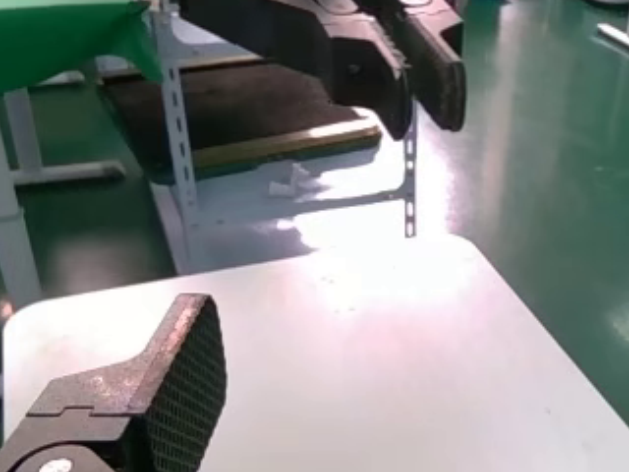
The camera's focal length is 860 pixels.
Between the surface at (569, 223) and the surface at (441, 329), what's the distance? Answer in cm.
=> 149.5
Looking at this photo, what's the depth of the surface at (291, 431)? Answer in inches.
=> 31.4
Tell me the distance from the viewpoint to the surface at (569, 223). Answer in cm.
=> 227.6
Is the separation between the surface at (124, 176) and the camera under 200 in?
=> yes
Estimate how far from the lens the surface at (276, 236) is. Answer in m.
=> 1.845
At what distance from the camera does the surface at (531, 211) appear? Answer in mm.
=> 2346
